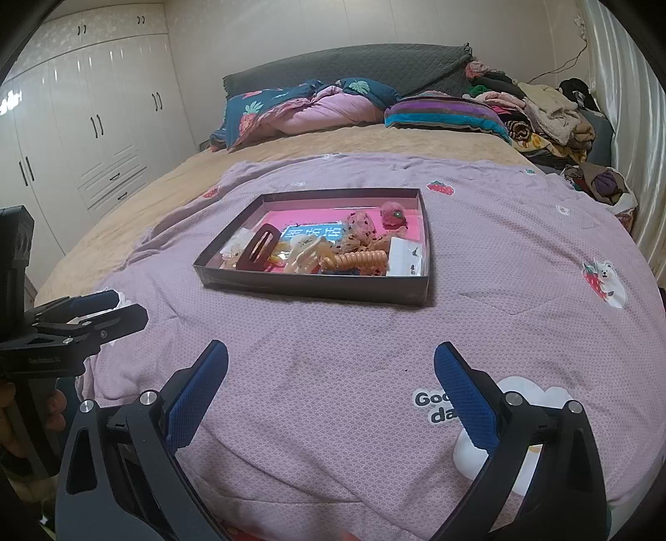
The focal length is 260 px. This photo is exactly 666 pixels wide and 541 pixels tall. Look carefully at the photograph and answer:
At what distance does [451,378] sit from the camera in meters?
0.092

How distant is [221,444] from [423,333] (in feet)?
0.704

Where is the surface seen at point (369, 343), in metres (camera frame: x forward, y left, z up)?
(0.233, -0.036, -0.066)

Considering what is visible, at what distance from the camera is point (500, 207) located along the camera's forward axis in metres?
0.374

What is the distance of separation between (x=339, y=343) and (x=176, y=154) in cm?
291.8

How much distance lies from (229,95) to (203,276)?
2380mm

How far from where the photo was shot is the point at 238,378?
8.69 inches

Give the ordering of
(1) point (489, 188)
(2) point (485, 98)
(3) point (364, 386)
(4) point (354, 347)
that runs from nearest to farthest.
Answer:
1. (3) point (364, 386)
2. (4) point (354, 347)
3. (1) point (489, 188)
4. (2) point (485, 98)

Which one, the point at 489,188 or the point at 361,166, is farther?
the point at 361,166

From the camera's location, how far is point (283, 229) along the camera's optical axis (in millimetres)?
426

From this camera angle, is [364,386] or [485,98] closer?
[364,386]

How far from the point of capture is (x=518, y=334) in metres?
0.198

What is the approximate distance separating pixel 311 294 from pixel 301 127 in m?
1.227

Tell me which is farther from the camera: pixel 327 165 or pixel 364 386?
pixel 327 165

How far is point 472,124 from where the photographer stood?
0.910m

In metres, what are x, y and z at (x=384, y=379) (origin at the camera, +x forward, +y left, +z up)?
(0.202, -0.046, -0.090)

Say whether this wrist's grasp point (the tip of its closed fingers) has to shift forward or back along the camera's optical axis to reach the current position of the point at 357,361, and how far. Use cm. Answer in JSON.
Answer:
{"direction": "forward", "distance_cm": 9.0}

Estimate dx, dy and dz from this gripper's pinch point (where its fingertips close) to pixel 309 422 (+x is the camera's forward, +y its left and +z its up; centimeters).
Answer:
(5.3, 1.9, -8.4)

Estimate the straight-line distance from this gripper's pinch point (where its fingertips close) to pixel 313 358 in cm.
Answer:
11.0

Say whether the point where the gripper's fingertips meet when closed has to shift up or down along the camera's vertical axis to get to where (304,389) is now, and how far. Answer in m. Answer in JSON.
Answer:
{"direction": "down", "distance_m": 0.065}

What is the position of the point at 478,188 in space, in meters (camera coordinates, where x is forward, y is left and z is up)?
(0.442, -0.302, 0.174)

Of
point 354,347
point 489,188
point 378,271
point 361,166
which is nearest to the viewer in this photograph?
point 354,347

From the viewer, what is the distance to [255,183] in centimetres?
61.0

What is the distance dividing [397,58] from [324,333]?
2.154 meters

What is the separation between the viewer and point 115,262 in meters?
0.478

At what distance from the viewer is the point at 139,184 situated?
1827 millimetres

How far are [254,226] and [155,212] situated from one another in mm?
537
